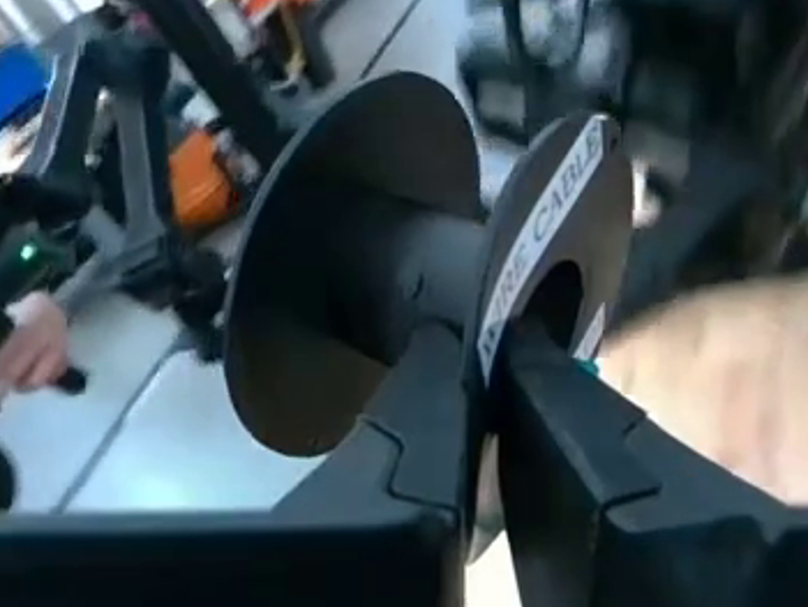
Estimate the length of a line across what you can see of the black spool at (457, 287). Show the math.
Physical size: about 6.5 cm
Opposite edges: (246, 240), (604, 321)
Size in the image = sqrt((604 - 246)^2 + (321 - 240)^2) = 367 px
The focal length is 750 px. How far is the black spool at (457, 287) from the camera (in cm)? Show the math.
Depth = focal length * physical size / size in the image = 750 * 6.5 / 367 = 13.3 cm
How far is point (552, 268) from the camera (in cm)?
12.2
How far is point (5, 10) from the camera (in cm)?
446.0
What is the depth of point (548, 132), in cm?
10.3
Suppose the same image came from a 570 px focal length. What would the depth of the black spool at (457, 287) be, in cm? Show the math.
Depth = focal length * physical size / size in the image = 570 * 6.5 / 367 = 10.1 cm
